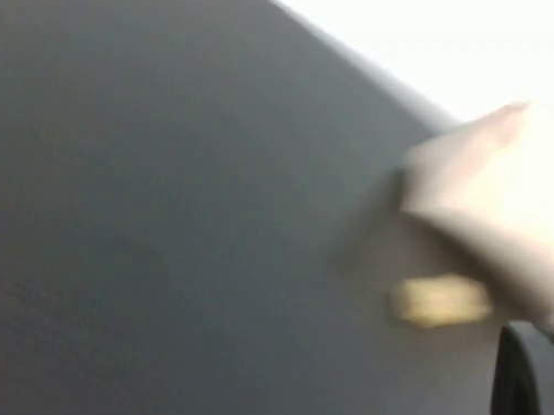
Depth estimate for the pencil case at <512, 203>, please. I need it in metres.
0.480 m
Give me the depth of the eraser at <442, 299>. I need it in metres.
0.420 m
The surface at <293, 112> or the surface at <263, 161>: which one is farther away from the camera?
the surface at <293, 112>
